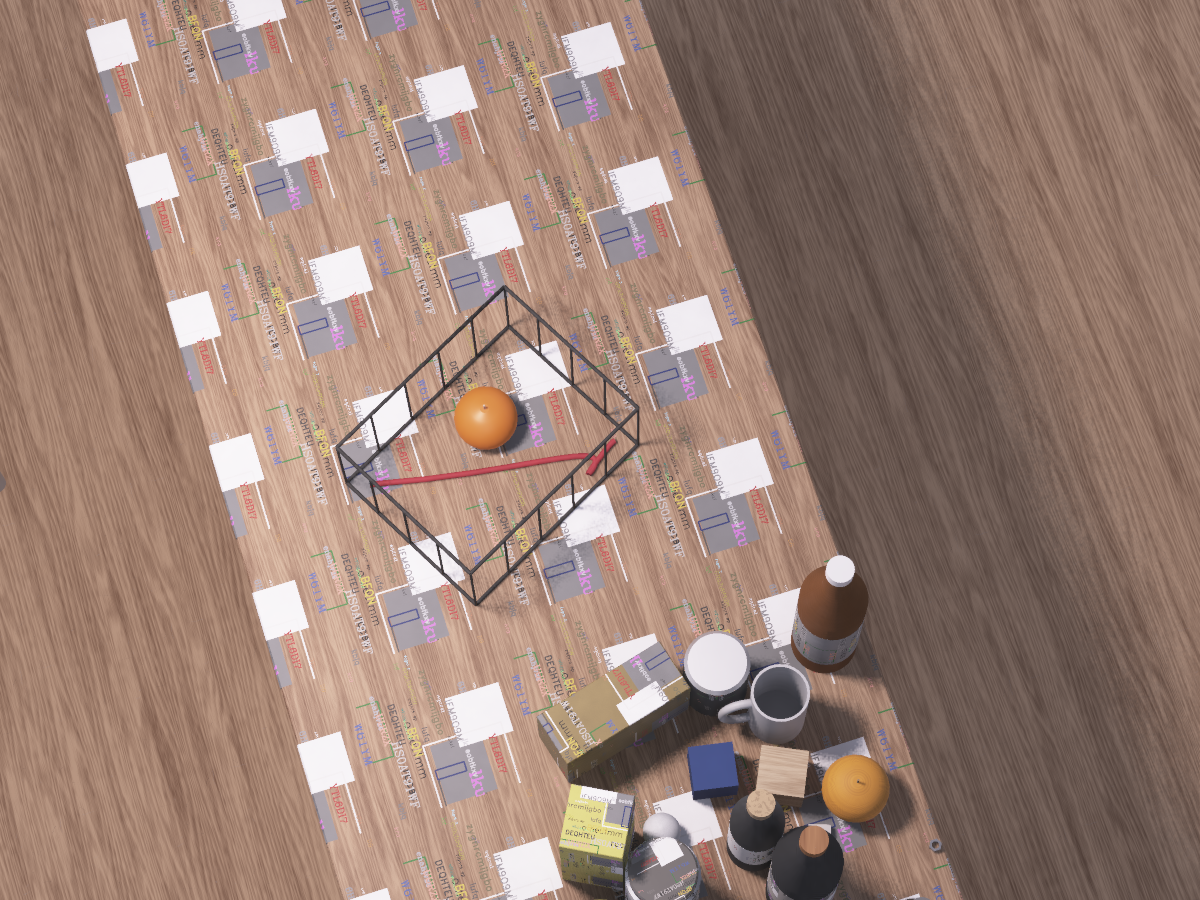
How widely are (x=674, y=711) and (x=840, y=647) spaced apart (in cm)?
20.8

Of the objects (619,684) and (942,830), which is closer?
(619,684)

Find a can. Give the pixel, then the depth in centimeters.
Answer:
(716, 671), 345.9 centimeters

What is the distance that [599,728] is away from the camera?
3.45 meters

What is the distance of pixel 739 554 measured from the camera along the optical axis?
3615 millimetres

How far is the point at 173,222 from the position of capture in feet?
12.31

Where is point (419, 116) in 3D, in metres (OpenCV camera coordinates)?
(-0.219, -0.406, 3.792)

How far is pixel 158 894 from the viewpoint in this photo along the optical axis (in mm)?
4360

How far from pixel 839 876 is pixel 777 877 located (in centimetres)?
6.6

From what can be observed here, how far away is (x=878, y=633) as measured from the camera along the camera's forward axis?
14.657 feet

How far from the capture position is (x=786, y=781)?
347.7cm

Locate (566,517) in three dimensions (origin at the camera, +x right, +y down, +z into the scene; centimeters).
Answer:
(-3.9, 7.9, 362.8)

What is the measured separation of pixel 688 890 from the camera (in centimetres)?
334.6

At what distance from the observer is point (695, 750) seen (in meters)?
3.49

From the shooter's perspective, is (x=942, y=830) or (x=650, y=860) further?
(x=942, y=830)

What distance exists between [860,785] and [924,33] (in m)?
1.66

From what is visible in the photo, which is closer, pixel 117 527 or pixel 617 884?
pixel 617 884

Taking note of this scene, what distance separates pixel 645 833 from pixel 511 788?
0.542 feet
